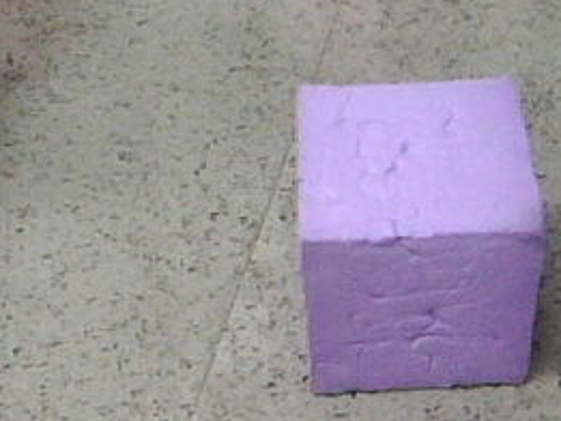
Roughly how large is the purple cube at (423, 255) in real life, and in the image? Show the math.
Actual size ≈ 8.1 cm
Edges: (415, 83), (430, 386)
Apparent size = sqrt((430 - 415)^2 + (386 - 83)^2) = 303 px
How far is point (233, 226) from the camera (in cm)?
33.7
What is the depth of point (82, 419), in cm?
29.1
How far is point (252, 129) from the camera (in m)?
0.37
